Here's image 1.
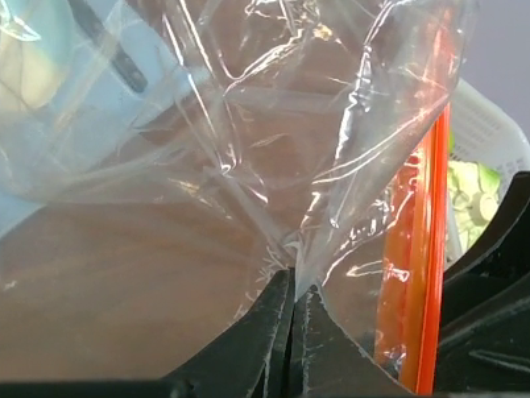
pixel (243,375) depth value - 7.9 cm
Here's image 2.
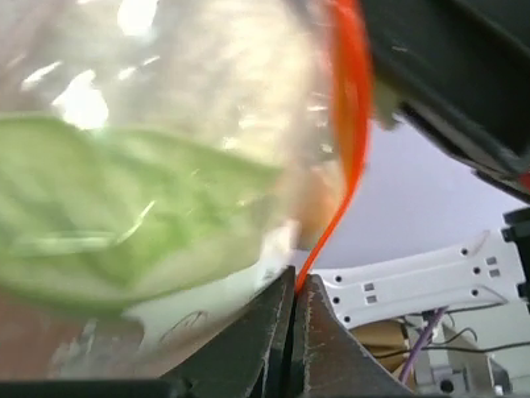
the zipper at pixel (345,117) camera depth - 13.2 cm
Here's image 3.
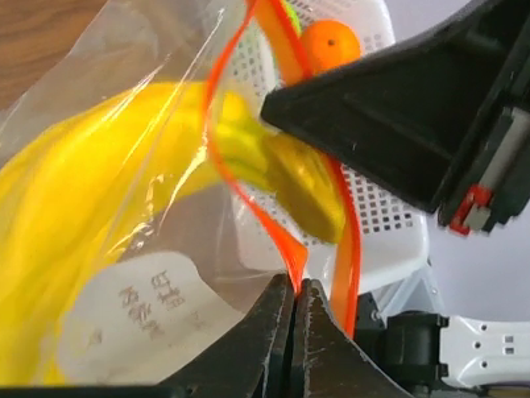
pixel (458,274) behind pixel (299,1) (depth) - 22.0 cm
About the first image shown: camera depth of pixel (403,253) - 16.6 cm
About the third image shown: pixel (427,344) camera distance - 49.7 cm
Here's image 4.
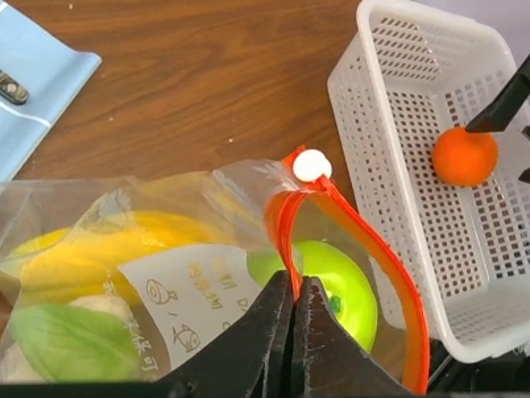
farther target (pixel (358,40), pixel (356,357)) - pixel (358,40)
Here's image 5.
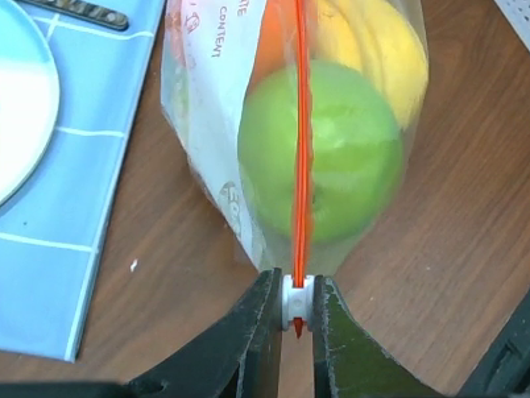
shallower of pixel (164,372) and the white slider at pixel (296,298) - pixel (164,372)
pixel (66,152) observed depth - 37.6 cm
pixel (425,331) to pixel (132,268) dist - 20.9 cm
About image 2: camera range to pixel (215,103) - 12.4 cm
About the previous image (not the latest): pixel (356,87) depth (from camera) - 49.5 cm
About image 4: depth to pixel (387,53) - 55.8 cm
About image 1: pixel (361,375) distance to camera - 7.8 cm
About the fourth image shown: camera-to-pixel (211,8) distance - 50.5 cm
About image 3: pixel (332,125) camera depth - 20.1 cm
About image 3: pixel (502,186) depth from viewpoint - 16.6 cm
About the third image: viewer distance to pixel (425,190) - 19.1 cm
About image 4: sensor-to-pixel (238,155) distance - 47.6 cm
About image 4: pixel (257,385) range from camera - 7.3 cm
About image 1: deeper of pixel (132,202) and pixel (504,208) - pixel (132,202)
